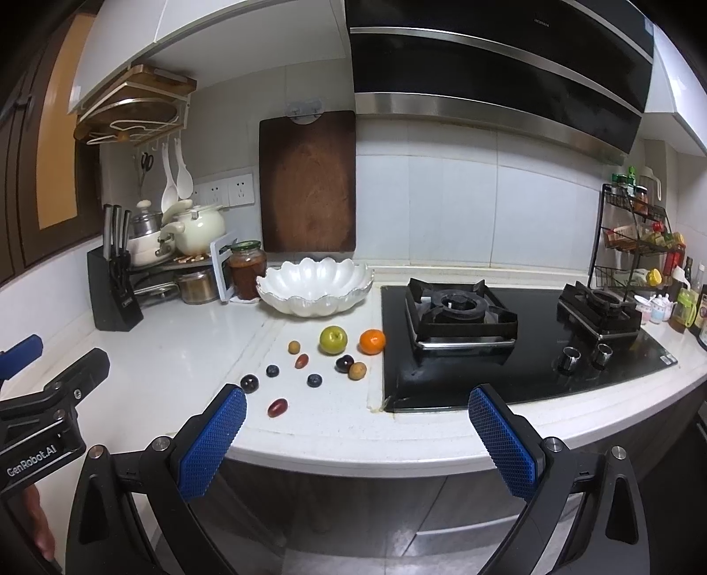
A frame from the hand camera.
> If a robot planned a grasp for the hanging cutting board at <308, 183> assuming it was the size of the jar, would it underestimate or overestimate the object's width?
Underestimate
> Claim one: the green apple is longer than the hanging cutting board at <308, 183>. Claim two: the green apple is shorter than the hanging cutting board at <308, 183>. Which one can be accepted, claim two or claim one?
Claim two
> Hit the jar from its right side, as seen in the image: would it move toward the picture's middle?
No
